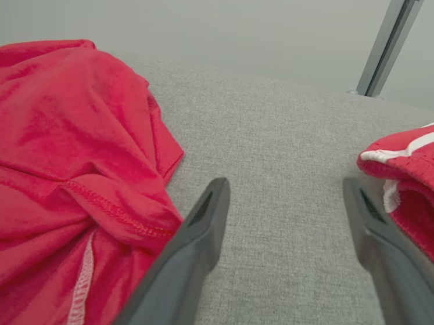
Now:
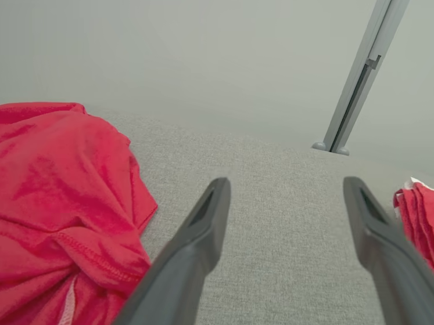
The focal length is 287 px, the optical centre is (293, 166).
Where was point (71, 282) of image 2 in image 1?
[88, 238]
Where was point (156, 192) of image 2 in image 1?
[181, 138]
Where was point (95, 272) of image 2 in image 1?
[114, 226]
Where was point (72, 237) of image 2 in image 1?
[85, 186]
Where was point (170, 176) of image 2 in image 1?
[196, 121]
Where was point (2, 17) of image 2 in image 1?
out of view
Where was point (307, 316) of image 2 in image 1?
[364, 277]
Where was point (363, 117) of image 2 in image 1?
[402, 60]
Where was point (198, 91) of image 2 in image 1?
[219, 37]
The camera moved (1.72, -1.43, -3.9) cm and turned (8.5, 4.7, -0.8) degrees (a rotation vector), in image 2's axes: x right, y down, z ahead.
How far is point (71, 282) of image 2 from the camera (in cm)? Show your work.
Same point in image 1: (88, 238)
Lens distortion: too large to triangulate
Depth by eye: about 16.4 cm
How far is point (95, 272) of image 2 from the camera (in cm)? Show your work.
Same point in image 1: (114, 226)
Lens distortion: too large to triangulate
Depth by eye: about 15.9 cm
